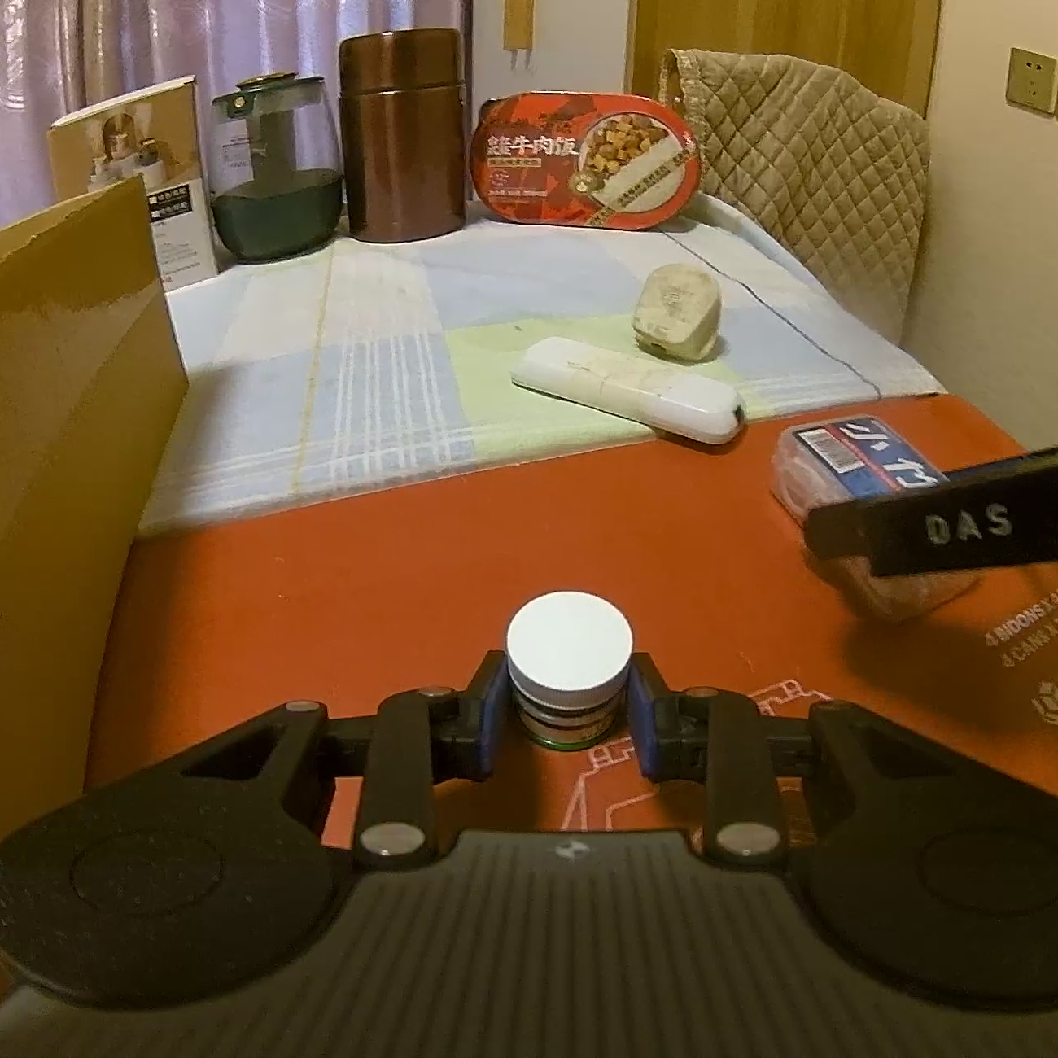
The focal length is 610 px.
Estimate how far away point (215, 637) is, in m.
0.174
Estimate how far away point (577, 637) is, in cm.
14.0
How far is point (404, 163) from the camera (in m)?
0.432
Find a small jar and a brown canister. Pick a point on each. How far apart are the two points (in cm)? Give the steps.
Small jar: pixel (566, 640), depth ≈ 13.9 cm
Brown canister: pixel (404, 86), depth ≈ 38.9 cm
Offset in the image plane ≈ 40.1 cm
Depth offset = 38.9 - 13.9 = 25.0 cm
Distance = √(offset in the image plane² + depth offset²) = √(40.1² + 25.0²) = 47.3 cm
